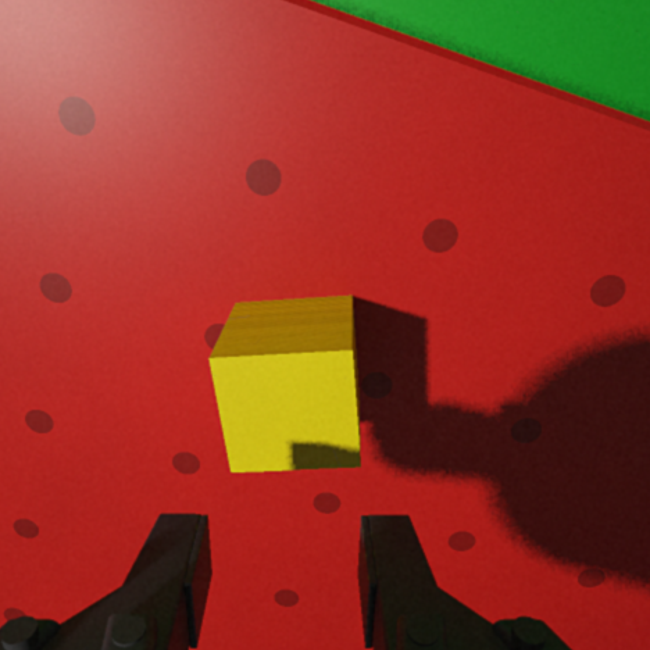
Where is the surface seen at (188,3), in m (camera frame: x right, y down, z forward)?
(-0.031, -0.073, 0.127)

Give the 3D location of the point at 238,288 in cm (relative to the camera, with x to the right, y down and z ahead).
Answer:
(-2.4, -1.0, 15.5)

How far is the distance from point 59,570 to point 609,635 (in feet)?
0.663

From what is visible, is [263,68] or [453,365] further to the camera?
[453,365]

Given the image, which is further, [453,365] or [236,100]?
[453,365]

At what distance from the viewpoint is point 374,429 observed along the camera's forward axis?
17.3 cm

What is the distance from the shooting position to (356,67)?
0.131 meters

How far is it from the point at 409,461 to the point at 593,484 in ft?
0.192

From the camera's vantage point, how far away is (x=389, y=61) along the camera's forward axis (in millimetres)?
130

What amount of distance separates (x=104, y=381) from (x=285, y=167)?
0.280 feet

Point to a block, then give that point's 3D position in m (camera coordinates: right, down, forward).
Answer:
(289, 385), at (-0.008, 0.014, 0.130)

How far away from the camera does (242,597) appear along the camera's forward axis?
20.7cm

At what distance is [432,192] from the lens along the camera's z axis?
14.2cm

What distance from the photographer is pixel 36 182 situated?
0.145 meters

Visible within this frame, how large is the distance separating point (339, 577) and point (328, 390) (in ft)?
0.336

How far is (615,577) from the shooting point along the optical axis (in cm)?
19.5

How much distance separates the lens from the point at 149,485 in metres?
0.187
